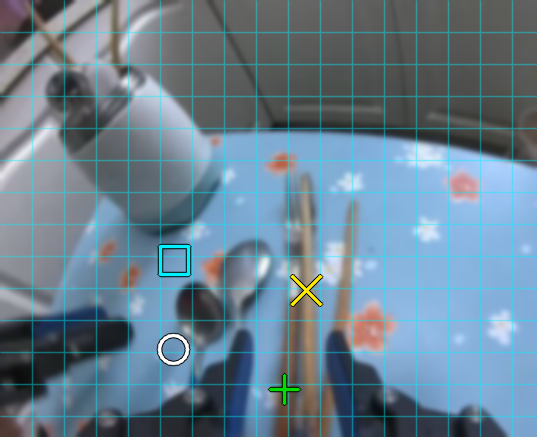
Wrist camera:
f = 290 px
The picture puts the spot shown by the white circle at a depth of 19.4 cm.
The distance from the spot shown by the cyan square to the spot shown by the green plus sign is 14.4 cm.
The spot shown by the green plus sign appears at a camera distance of 14.5 cm.
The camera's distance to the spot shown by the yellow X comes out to 16.6 cm.
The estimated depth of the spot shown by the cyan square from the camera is 24.0 cm.
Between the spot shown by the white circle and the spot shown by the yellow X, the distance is 11.2 cm.
